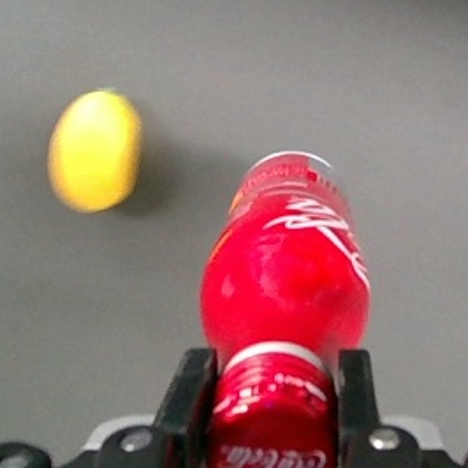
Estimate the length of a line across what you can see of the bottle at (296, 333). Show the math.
Actual span ≈ 4.1 cm
Opposite edges: (206, 333), (363, 333)
Span in the image = 363 − 206 = 157 px
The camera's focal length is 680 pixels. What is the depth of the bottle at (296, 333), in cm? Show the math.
Depth = focal length × actual span / span in the image = 680 × 4.1 / 157 = 17.8 cm
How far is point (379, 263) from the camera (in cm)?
52.2
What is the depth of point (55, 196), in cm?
50.1
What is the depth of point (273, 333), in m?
0.163
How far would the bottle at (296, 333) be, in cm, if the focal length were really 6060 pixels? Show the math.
Depth = focal length × actual span / span in the image = 6060 × 4.1 / 157 = 158.3 cm
